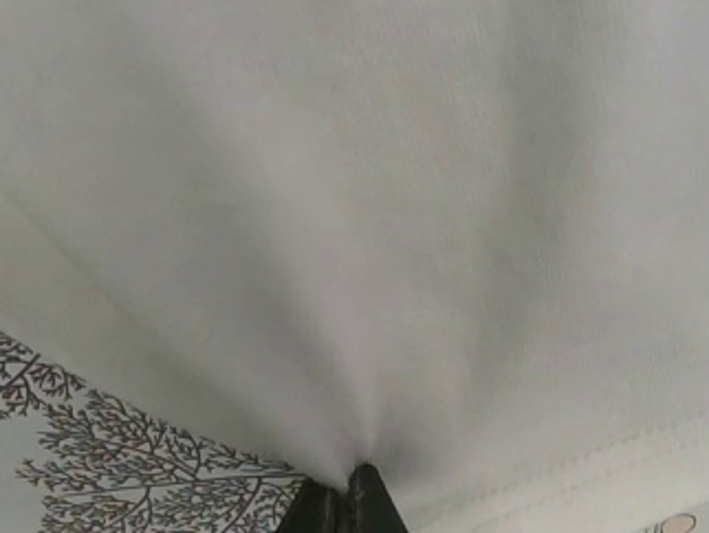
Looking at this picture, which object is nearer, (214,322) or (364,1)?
(364,1)

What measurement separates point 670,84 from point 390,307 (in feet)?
0.154

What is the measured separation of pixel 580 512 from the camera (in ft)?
0.514

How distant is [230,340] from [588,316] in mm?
53

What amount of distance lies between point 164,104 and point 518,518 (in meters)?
0.098

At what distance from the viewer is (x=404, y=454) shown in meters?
0.142

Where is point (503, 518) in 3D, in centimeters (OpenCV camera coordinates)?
(2.7, 4.6, 15.5)

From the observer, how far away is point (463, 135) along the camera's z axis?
11.1cm

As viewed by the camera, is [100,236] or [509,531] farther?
[509,531]

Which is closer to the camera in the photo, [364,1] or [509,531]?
[364,1]

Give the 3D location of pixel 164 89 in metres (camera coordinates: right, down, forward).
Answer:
(-0.022, -0.021, 0.105)

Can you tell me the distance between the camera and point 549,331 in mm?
130

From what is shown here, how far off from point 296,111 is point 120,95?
21mm

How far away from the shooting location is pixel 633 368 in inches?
5.33

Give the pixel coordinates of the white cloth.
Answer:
(373,115)

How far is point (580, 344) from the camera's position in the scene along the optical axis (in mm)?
132

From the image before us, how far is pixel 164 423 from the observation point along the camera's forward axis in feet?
0.449

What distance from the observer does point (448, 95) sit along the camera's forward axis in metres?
0.108
